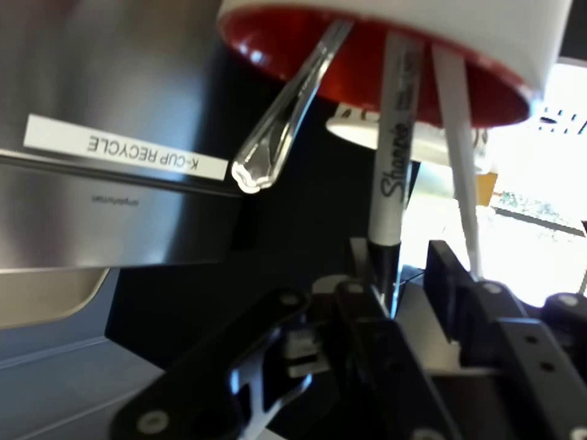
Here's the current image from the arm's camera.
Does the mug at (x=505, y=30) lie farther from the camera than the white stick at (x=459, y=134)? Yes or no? No.
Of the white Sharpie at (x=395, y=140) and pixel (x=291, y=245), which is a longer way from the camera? pixel (x=291, y=245)
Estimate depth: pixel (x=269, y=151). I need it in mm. 162
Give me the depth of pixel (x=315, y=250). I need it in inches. 11.9
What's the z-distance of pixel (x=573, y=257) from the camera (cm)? 344.8
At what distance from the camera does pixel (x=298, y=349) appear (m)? 0.119
